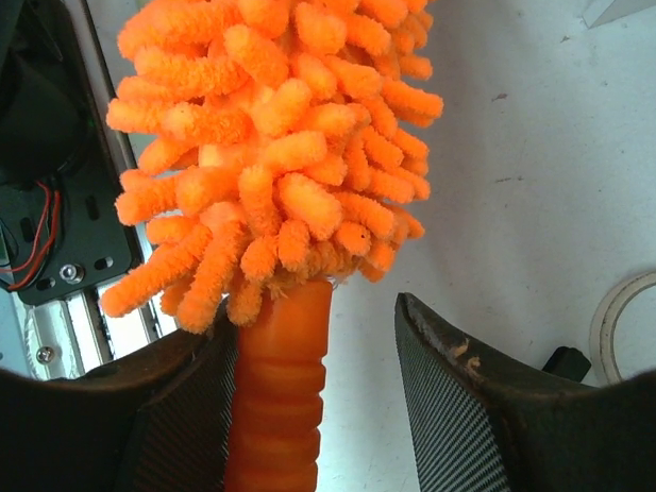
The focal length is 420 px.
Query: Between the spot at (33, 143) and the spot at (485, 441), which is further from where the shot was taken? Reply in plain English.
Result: As for the spot at (485, 441) and the spot at (33, 143), the farther away is the spot at (33, 143).
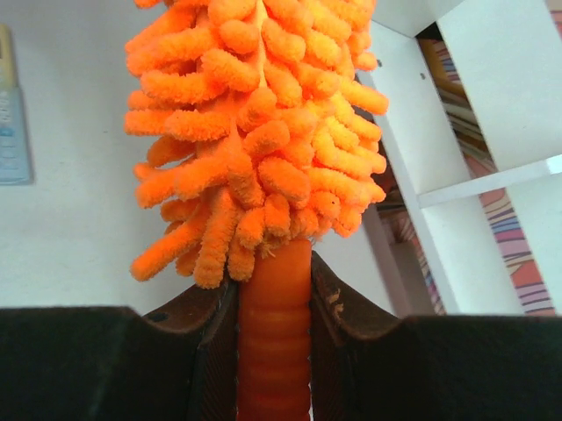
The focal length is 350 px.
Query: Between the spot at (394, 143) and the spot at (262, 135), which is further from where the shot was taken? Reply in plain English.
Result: As for the spot at (262, 135) and the spot at (394, 143), the farther away is the spot at (394, 143).
